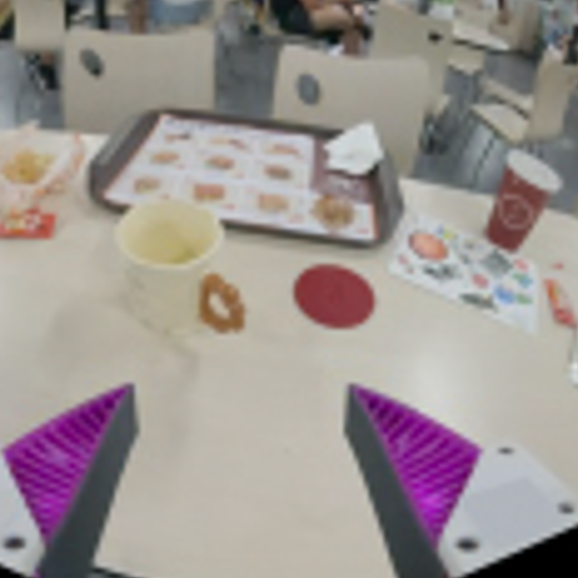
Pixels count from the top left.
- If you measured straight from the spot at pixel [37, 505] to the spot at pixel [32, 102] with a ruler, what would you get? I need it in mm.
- ~3148 mm
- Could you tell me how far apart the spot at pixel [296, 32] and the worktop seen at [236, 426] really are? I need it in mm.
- ~2571 mm
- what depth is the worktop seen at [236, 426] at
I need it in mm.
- ~354 mm
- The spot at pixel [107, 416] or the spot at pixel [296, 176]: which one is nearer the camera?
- the spot at pixel [107, 416]
